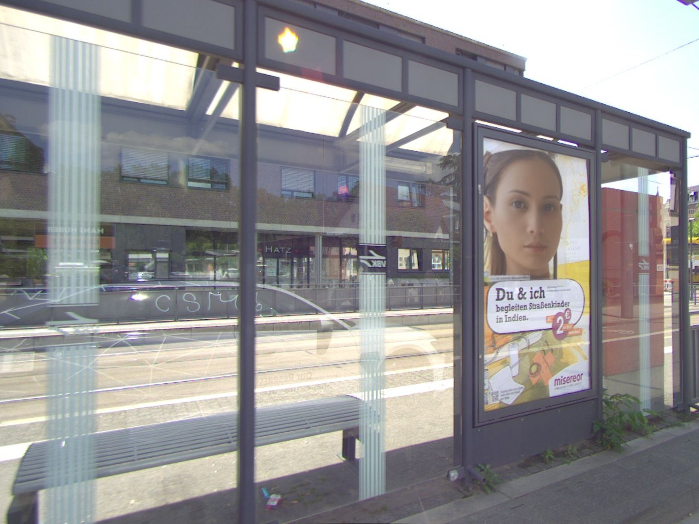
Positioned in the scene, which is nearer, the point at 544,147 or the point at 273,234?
the point at 544,147

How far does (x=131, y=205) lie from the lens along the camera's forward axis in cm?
2041

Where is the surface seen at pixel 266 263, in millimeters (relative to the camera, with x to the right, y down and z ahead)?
(-4877, 113, 25631)

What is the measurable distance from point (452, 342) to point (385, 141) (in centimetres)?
775

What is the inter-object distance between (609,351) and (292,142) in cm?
332

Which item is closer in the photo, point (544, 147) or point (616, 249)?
point (544, 147)

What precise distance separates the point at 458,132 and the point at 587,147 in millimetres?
1293

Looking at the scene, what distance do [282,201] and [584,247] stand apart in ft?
70.3

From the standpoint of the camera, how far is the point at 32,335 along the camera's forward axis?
8.99m

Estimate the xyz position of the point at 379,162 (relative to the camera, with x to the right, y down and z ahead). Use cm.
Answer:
(17, -55, 246)

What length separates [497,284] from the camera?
2.83 m

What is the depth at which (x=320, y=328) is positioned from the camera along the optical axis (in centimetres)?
1176

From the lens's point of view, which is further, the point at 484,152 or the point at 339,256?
the point at 339,256

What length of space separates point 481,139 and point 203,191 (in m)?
20.9

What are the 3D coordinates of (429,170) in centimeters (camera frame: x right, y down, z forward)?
(91, -100, 486)

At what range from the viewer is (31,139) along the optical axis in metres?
1.66

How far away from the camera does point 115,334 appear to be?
31.7 feet

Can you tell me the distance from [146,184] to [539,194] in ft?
68.9

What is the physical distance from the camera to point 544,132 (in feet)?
9.83

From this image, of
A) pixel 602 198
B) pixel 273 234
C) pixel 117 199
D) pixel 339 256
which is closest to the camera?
pixel 602 198

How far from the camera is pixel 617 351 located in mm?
3577

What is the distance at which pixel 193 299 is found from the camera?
12488mm

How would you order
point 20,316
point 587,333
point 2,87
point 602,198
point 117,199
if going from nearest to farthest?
point 2,87 → point 587,333 → point 602,198 → point 20,316 → point 117,199
